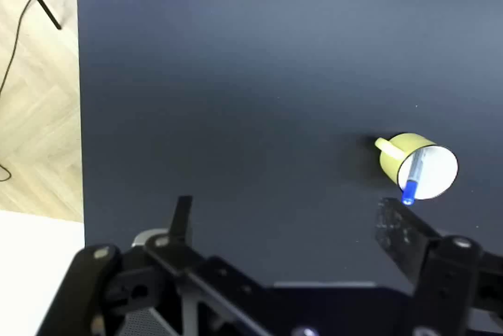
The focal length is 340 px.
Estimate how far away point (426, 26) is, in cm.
53.9
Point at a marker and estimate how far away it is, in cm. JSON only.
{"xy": [409, 194], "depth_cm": 54.5}
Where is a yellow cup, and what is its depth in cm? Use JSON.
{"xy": [398, 147], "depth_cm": 57.3}
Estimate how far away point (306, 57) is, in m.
0.560
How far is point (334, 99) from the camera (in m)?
0.587
